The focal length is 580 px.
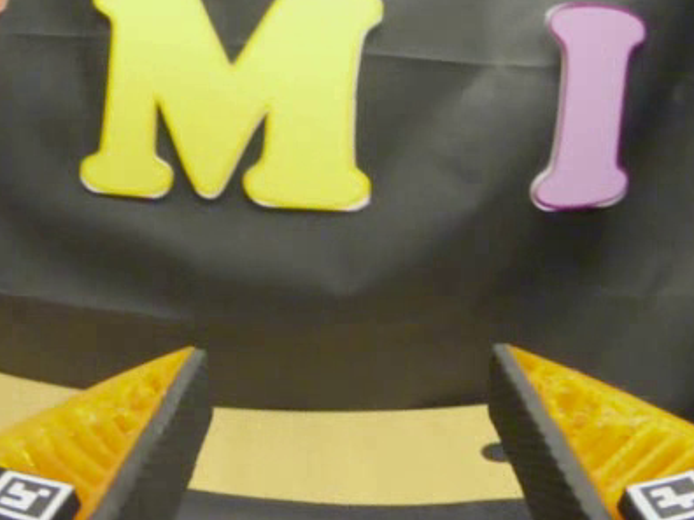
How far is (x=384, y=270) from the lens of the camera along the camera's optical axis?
694 mm

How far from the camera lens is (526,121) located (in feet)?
2.181

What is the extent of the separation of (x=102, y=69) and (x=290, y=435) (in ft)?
1.892

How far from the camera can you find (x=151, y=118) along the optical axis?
0.626m

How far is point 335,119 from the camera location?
64.3cm

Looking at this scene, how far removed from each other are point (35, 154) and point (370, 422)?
23.29 inches

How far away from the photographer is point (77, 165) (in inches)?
25.20

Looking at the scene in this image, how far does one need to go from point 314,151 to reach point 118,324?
0.369 meters

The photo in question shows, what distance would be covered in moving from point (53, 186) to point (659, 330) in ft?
2.930

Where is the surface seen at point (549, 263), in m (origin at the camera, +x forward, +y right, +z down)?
(0.731, 0.272, 0.015)

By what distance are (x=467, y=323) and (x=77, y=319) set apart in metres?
0.519

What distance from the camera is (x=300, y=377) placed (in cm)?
74.8

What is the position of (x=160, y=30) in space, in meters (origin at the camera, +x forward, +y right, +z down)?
(0.594, -0.229, -0.302)

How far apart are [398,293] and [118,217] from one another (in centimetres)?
36.5

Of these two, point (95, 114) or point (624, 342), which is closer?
point (95, 114)

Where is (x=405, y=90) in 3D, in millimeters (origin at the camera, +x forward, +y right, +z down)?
(643, 72, -230)

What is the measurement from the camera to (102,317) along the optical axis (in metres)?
0.702

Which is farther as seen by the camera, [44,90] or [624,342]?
[624,342]

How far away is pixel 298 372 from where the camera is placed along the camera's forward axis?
0.745 m

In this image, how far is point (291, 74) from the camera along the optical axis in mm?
621
